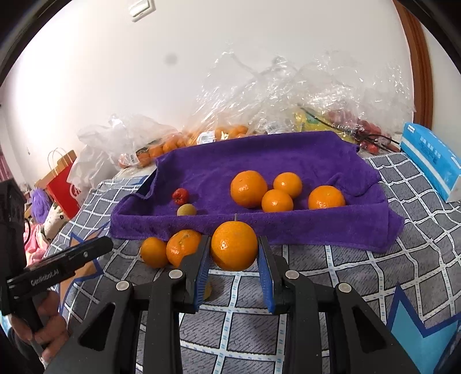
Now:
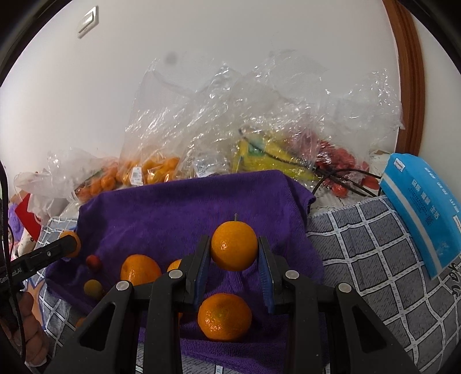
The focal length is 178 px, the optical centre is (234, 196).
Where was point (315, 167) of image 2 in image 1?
[355, 132]
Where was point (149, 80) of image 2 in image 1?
[225, 60]
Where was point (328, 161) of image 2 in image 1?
[363, 129]
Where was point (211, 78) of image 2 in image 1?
[270, 66]
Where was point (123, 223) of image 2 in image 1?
[203, 170]
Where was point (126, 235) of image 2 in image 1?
[210, 176]
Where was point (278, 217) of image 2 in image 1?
[338, 156]
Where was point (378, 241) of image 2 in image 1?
[404, 175]
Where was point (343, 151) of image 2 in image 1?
[373, 124]
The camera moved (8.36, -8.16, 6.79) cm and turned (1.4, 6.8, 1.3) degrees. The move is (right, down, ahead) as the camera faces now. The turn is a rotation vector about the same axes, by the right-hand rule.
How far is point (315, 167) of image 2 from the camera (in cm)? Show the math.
Same point in image 1: (355, 132)
Lens distortion: too large to triangulate
Depth: about 23.2 cm
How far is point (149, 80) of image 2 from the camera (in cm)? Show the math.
Same point in image 1: (225, 60)
Lens distortion: too large to triangulate
Depth: about 22.5 cm
